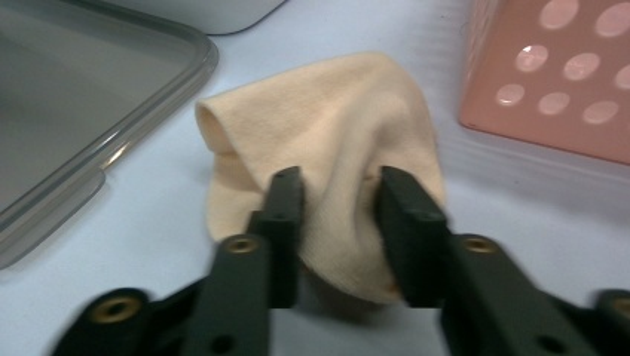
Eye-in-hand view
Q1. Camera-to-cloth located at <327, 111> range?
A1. 10.9 cm

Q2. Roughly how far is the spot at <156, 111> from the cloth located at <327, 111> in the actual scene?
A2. 8.3 cm

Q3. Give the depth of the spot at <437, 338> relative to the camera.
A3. 8.9 cm

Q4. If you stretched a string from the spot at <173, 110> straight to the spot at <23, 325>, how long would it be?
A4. 9.5 cm

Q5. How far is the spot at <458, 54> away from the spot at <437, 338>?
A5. 15.4 cm

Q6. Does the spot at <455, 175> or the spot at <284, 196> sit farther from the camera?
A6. the spot at <455, 175>

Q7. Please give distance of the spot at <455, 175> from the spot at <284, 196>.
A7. 7.8 cm

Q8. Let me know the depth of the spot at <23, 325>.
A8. 9.1 cm

